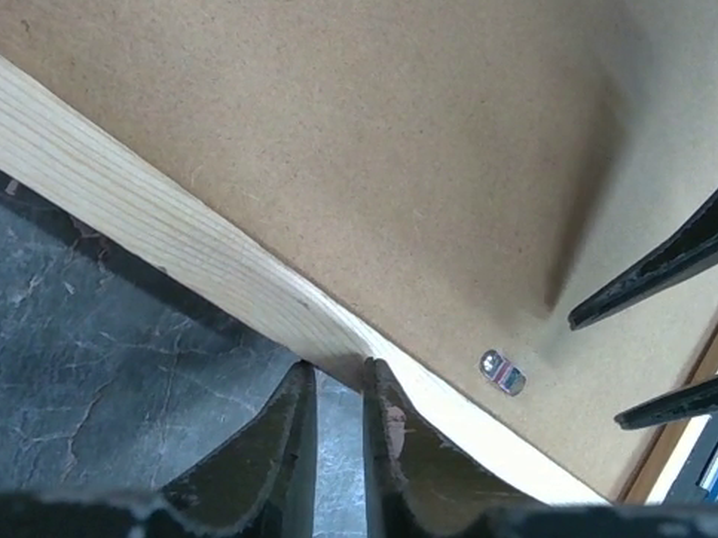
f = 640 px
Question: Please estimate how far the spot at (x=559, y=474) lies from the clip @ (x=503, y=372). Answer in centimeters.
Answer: Roughly 4.5cm

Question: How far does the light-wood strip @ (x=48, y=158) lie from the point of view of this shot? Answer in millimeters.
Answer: Roughly 102mm

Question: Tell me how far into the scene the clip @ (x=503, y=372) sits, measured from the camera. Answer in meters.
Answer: Roughly 0.194m

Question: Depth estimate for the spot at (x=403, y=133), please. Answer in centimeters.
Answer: Roughly 15.1cm

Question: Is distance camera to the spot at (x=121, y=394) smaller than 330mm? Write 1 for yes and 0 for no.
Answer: 1

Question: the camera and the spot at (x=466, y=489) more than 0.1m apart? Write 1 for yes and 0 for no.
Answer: 0

